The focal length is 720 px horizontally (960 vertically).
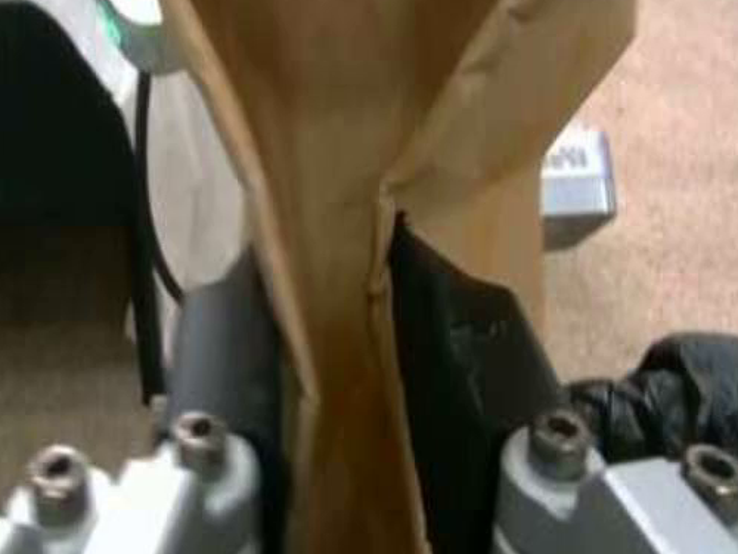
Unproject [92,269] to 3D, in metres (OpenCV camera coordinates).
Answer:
(-0.358, -0.007, 0.893)

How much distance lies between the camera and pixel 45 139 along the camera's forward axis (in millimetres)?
609

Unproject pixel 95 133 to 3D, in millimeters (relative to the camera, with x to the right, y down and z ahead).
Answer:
(-242, -95, 613)

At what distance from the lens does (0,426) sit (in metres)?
0.702

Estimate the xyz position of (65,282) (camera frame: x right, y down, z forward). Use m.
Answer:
(-0.384, 0.006, 0.871)

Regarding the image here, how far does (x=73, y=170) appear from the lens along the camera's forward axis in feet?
2.065

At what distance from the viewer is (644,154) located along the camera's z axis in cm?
118.2

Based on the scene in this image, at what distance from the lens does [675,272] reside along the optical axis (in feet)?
3.178

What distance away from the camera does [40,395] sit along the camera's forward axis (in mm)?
735

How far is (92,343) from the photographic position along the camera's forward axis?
0.799 meters

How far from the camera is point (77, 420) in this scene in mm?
715

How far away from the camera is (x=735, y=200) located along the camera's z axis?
3.601 ft
